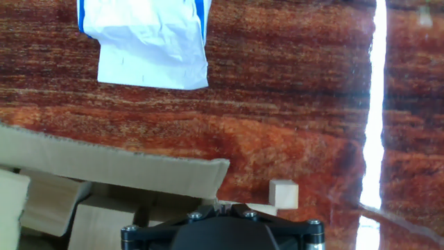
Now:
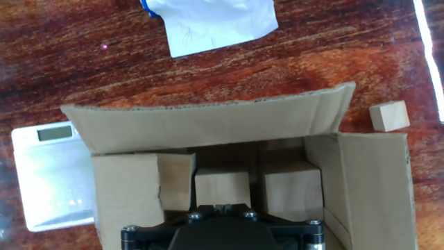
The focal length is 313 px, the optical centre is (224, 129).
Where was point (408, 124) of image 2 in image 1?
[296, 206]
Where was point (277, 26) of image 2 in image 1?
[207, 85]
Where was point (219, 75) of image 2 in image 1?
[141, 112]
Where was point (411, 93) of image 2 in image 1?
[309, 178]
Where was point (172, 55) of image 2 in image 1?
[98, 80]
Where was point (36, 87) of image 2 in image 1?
out of view
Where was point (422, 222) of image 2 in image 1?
out of view
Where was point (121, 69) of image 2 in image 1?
[42, 78]
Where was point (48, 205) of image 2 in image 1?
out of view
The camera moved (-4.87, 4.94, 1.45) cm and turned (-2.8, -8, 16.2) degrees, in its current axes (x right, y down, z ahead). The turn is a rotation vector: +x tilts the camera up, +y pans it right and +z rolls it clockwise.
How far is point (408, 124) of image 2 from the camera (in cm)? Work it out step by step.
Same point in image 1: (296, 206)
Lens distortion: small
Without the rotation = (296, 206) rotated by (2.8, 8, -16.2) degrees = (360, 163)
Disparity in x = 360 - 408 = -48 px
Pixels from centre = 360 - 224 = 136 px
Depth = (focal length × move right - pixels from centre × move ahead) / disparity = (313 × (-4.87) - 136 × 1.45) / (-48) = (-1524.31 - 197.2) / (-48) = -1721.51 / (-48) = 35.9 cm
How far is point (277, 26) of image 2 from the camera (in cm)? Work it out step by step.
Same point in image 1: (207, 85)
Lens distortion: small
Without the rotation = (207, 85) rotated by (2.8, 8, -16.2) degrees = (236, 70)
Disparity in y = 70 - 26 = 44 px
Pixels from centre = 70 - 129 = -59 px
Depth = (focal length × move down - pixels from centre × move ahead) / disparity = (313 × 4.94 - (-59) × 1.45) / 44 = (1546.22 - (-85.55)) / 44 = 1631.77 / 44 = 37.1 cm
